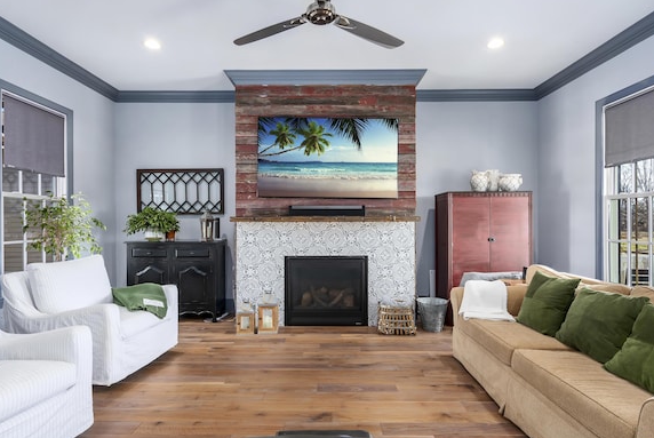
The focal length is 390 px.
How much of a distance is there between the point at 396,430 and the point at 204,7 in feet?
10.3

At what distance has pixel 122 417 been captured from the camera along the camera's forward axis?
2343mm

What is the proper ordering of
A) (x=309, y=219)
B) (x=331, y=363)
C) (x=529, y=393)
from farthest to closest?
(x=309, y=219)
(x=331, y=363)
(x=529, y=393)

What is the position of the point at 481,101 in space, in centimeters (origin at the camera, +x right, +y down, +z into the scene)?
(193, -147, 490)

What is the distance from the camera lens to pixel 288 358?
335 cm

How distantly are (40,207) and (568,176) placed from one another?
551 centimetres

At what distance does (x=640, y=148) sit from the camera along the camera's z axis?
11.0 feet

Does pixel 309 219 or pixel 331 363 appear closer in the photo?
pixel 331 363

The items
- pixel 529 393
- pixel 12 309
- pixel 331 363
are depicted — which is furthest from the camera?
pixel 331 363

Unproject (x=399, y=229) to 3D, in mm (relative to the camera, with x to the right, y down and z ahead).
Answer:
(799, 112, 4348)

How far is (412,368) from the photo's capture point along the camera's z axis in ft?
10.2

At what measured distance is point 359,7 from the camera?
2.94 metres

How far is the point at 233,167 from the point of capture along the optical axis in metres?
4.93

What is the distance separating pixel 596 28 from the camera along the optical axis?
3.30 meters

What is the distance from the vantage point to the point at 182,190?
16.1ft

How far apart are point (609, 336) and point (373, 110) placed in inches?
123

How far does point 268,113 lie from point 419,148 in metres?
1.91

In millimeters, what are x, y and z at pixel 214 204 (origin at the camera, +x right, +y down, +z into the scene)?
(-1414, -187, 4907)

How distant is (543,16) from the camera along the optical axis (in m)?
3.09

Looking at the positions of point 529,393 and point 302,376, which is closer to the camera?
point 529,393

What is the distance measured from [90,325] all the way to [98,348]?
16 centimetres

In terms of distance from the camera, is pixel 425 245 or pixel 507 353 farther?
pixel 425 245

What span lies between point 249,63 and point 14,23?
1.96 m
